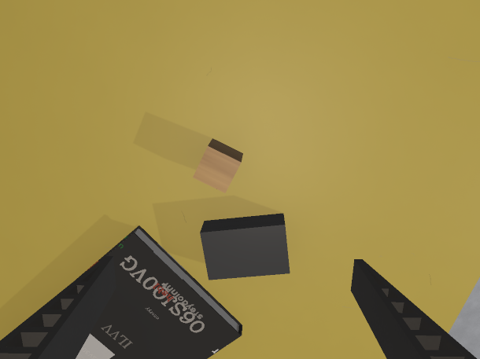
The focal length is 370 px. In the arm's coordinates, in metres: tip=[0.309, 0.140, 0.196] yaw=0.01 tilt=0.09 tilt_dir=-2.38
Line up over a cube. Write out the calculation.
Cube: at (218, 166)
Going straight down, the gripper lands at: (247, 173)
Offset right in the picture ≈ -0.020 m
Offset up in the picture ≈ 0.013 m
Picture right, in the arm's axes = (cos(yaw), sin(yaw)) = (cos(0.01), sin(0.01)) = (1.000, 0.010)
Picture up, in the arm's axes = (-sin(yaw), cos(yaw)) = (-0.010, 1.000)
Move = offset right * picture right + offset up * picture up = -0.020 * (1.000, 0.010) + 0.013 * (-0.010, 1.000) = (-0.020, 0.013) m
New position = tip + move = (0.309, 0.140) + (-0.020, 0.013) = (0.289, 0.153) m
Length of the move = sqrt((-0.020)^2 + 0.013^2) = 0.024 m
Already lined up (within 0.02 m)? 0.024 >= 0.02, so no
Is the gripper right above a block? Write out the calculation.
Block: at (245, 247)
Going straight down, the gripper lands at: (247, 173)
Offset right in the picture ≈ 0.001 m
Offset up in the picture ≈ -0.053 m
Picture right, in the arm's axes = (cos(yaw), sin(yaw)) = (cos(0.01), sin(0.01)) = (1.000, 0.010)
Picture up, in the arm's axes = (-sin(yaw), cos(yaw)) = (-0.010, 1.000)
Move = offset right * picture right + offset up * picture up = 0.001 * (1.000, 0.010) + (-0.053) * (-0.010, 1.000) = (0.002, -0.053) m
New position = tip + move = (0.309, 0.140) + (0.002, -0.053) = (0.311, 0.087) m
Length of the move = sqrt(0.002^2 + (-0.053)^2) = 0.053 m
Lined up (within 0.02 m)? 0.053 >= 0.02, so no
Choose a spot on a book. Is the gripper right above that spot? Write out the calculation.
Book: at (153, 318)
Going straight down, the gripper lands at: (247, 173)
Offset right in the picture ≈ -0.078 m
Offset up in the picture ≈ -0.131 m
Picture right, in the arm's axes = (cos(yaw), sin(yaw)) = (cos(0.01), sin(0.01)) = (1.000, 0.010)
Picture up, in the arm's axes = (-sin(yaw), cos(yaw)) = (-0.010, 1.000)
Move = offset right * picture right + offset up * picture up = -0.078 * (1.000, 0.010) + (-0.131) * (-0.010, 1.000) = (-0.077, -0.132) m
New position = tip + move = (0.309, 0.140) + (-0.077, -0.132) = (0.232, 0.008) m
Length of the move = sqrt((-0.077)^2 + (-0.132)^2) = 0.153 m
Lined up (within 0.02 m)? 0.153 >= 0.02, so no
